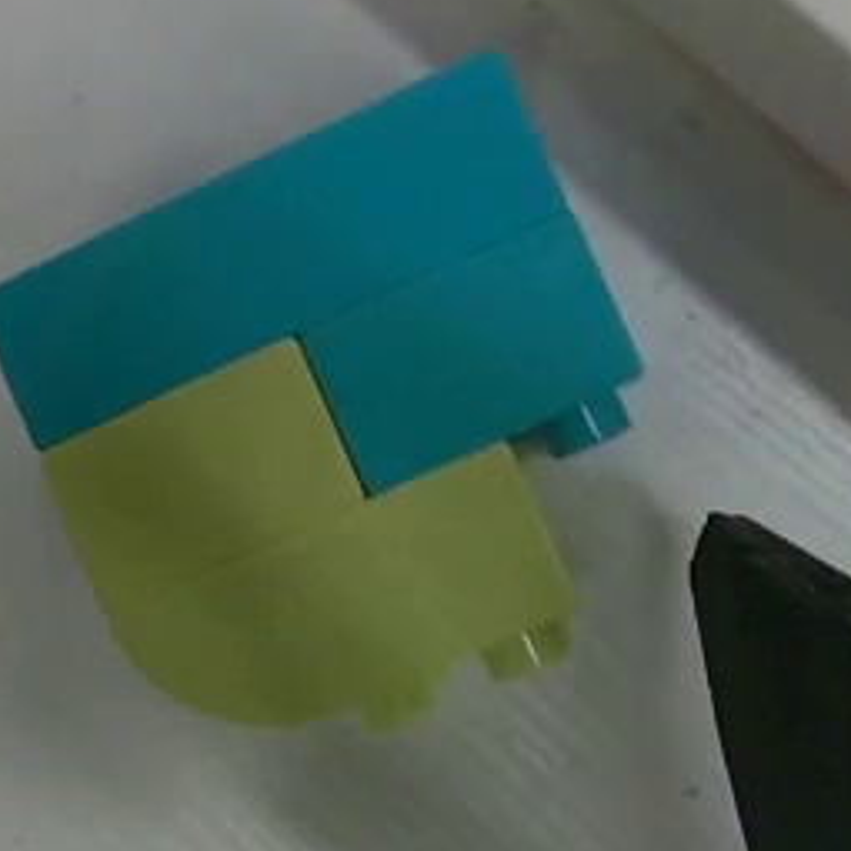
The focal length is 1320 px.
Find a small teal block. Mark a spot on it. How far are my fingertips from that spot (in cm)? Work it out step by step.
Where the fingertips would meet: at (320, 554), depth: about 14.9 cm
Small teal block: at (498, 348), depth: about 13.6 cm
Forward = object depth - fingertip depth = 13.6 - 14.9 = -1.3 cm
Right of the fingertips: about 1.9 cm
Down from the fingertips: about -2.3 cm
Total distance = sqrt(forward^2 + right^2 + down^2) = sqrt((-1.3)^2 + 1.9^2 + (-2.3)^2) = 3.3 cm
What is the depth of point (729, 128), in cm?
16.3
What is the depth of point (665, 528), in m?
0.16
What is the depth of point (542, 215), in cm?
13.5
